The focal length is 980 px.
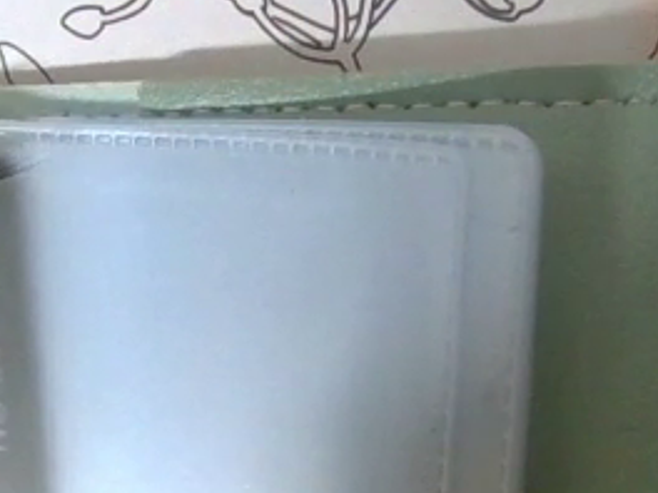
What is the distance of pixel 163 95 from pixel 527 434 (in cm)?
4.8

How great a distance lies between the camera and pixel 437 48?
0.295 feet

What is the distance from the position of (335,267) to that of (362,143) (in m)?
0.010

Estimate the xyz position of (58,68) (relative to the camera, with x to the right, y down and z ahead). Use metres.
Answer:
(-0.028, -0.018, 0.104)

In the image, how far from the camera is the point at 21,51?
0.345 ft

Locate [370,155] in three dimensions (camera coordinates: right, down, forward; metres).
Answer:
(0.003, -0.007, 0.080)

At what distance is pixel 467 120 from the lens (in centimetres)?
8.4

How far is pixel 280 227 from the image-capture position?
0.084m

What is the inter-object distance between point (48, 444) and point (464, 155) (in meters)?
0.050

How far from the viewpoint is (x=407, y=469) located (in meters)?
0.080

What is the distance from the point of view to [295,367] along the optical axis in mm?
84

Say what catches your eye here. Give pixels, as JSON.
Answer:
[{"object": "frosted clear sleeve", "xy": [247, 444]}]

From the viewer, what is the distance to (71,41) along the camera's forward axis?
103 mm

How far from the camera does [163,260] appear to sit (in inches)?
3.49
